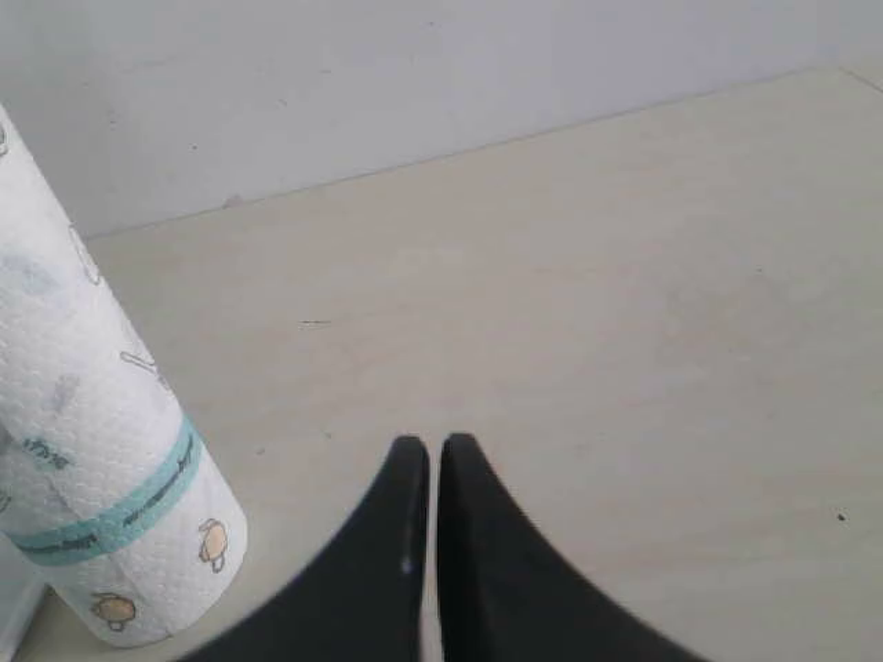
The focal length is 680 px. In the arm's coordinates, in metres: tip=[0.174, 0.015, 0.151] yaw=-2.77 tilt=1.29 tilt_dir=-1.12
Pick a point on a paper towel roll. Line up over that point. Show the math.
Paper towel roll: pixel (117, 504)
Spot straight below the gripper: below the image
Offset right in the image ~ -0.153 m
Offset up in the image ~ 0.091 m
Image right, in the arm's axes = (cos(yaw), sin(yaw)) = (cos(-2.77), sin(-2.77)) = (-0.932, -0.363)
Image up, in the arm's axes = (-sin(yaw), cos(yaw)) = (0.363, -0.932)
Move = offset right * image right + offset up * image up = -0.153 * (-0.932, -0.363) + 0.091 * (0.363, -0.932) = (0.176, -0.029) m
Target = tip + move = (0.174, 0.015) + (0.176, -0.029) = (0.350, -0.014) m
Length of the move = sqrt(0.176**2 + (-0.029)**2) = 0.178 m
Lined up already (within 0.02 m)? 0.178 >= 0.02, so no
